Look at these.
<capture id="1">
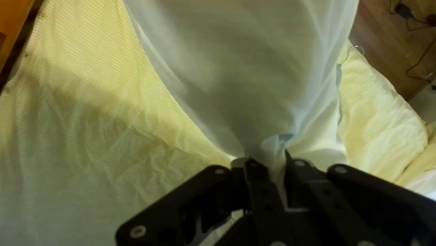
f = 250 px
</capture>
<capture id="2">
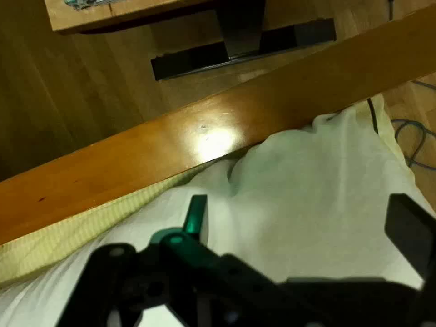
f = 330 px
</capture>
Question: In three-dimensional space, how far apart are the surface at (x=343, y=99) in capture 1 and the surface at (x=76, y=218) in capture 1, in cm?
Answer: about 110.7 cm

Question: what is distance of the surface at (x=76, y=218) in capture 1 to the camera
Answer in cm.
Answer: about 97.7 cm

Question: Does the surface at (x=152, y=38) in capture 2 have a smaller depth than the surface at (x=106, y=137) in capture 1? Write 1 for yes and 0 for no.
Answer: 0

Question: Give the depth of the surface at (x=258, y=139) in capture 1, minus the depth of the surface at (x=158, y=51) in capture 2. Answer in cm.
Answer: -106.7 cm

